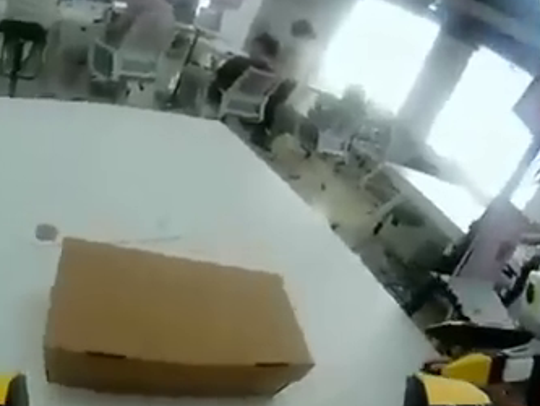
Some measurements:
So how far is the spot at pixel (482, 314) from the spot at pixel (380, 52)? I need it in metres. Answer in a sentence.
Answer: Going straight from the spot at pixel (482, 314) to the spot at pixel (380, 52) covers 4.47 m.
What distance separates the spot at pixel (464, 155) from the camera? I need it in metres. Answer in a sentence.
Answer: In camera coordinates, the spot at pixel (464, 155) has a depth of 3.76 m.
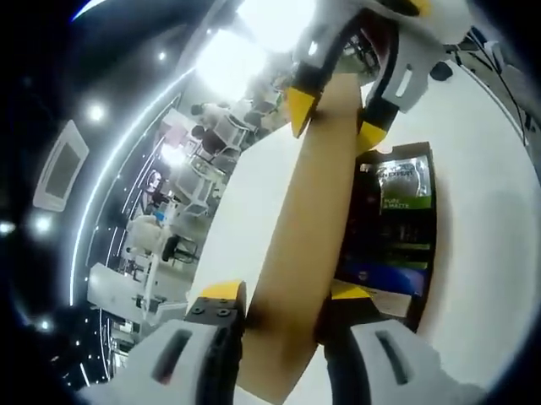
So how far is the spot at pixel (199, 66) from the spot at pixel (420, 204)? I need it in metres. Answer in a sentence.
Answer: Going straight from the spot at pixel (199, 66) to the spot at pixel (420, 204) covers 5.15 m.
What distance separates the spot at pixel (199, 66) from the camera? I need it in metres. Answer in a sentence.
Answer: In camera coordinates, the spot at pixel (199, 66) has a depth of 3.16 m.
